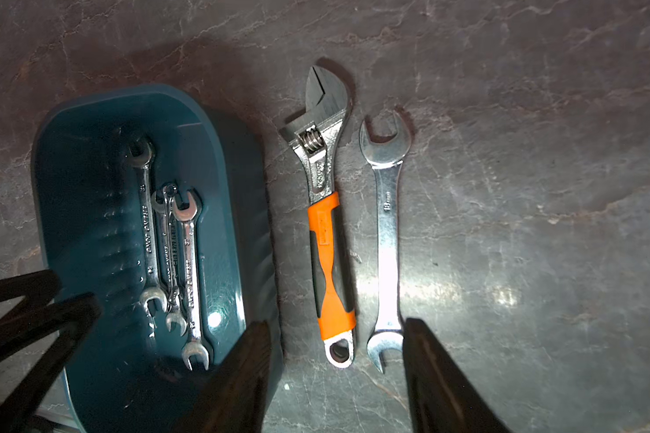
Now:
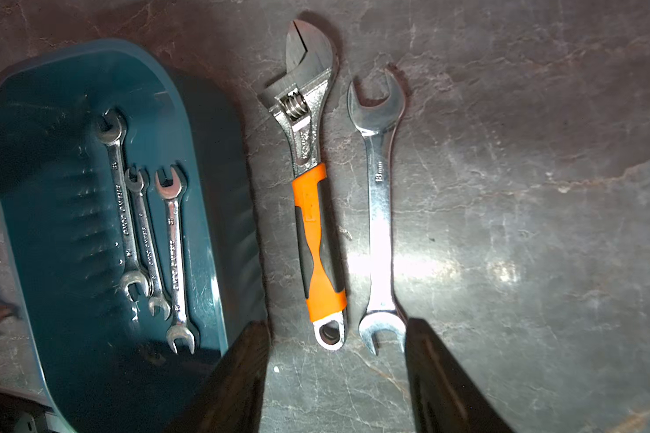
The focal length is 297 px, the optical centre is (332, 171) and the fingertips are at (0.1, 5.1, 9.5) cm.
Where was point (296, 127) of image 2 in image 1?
[313, 159]
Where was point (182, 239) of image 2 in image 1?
[197, 259]
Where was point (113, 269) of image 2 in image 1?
[134, 286]
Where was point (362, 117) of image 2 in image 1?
[373, 152]
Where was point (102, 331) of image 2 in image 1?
[119, 347]
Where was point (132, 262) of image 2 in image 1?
[152, 279]
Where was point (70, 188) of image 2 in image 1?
[99, 210]
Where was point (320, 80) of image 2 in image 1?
[335, 119]
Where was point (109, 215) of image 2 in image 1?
[133, 235]
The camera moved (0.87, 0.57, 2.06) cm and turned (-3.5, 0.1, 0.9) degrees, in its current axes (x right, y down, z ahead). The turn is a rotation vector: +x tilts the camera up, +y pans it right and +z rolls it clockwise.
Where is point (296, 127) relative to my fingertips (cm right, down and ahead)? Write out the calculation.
Match in image 1: (313, 159)
Lens distortion: small
With the camera's turn undone = (313, 159) rotated by (3.5, -0.1, -0.9) degrees = (312, 141)
Shift in x = 312 - 296 = 16 px
Pixels from centre = 312 - 332 = -20 px
Depth = (focal length * move right - pixels from centre * move ahead) / shift = (297 * 0.87 - (-20) * 2.06) / 16 = (258.39 - (-41.2)) / 16 = 299.59 / 16 = 18.7 cm
Right of the camera ≈ -2.3 cm
Down from the camera ≈ -2.6 cm
Offset = (right, down, depth) - fingertips = (-2.3, -2.6, 18.7) - (0.1, 5.1, 9.5) = (-2.4, -7.7, 9.2) cm
Is that point where the fingertips would close? no
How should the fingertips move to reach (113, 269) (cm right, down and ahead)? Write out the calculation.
Match in image 1: (134, 286)
Lens distortion: small
With the camera's turn undone = (134, 286) rotated by (3.5, -0.1, -0.9) degrees = (139, 269)
Shift in x = 139 - 113 = 26 px
Pixels from centre = 139 - 332 = -193 px
Depth = (focal length * move right - pixels from centre * move ahead) / shift = (297 * 0.87 - (-193) * 2.06) / 26 = (258.39 - (-397.58)) / 26 = 655.97 / 26 = 25.2 cm
Right of the camera ≈ -18.6 cm
Down from the camera ≈ 7.8 cm
Offset = (right, down, depth) - fingertips = (-18.6, 7.8, 25.2) - (0.1, 5.1, 9.5) = (-18.7, 2.7, 15.7) cm
Is that point where the fingertips would close? no
